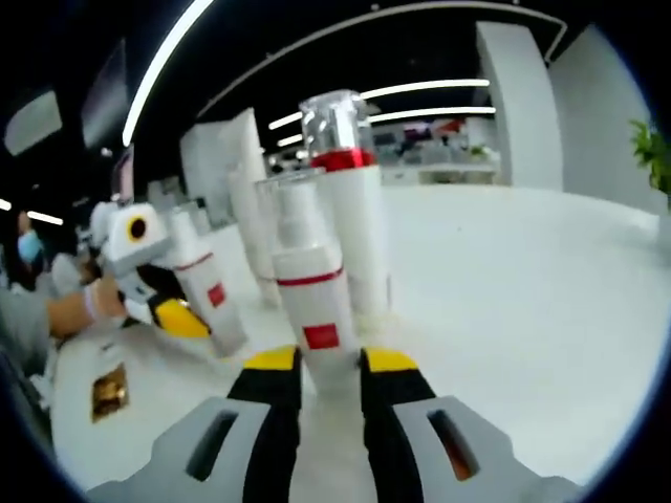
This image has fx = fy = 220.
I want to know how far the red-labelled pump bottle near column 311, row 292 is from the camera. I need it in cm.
9.2

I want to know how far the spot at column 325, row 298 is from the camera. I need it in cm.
9.4

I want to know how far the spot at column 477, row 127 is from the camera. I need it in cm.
329.6

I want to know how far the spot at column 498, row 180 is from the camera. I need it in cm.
206.3

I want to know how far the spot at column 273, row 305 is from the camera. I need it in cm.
22.9

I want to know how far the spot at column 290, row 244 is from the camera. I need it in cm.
8.8

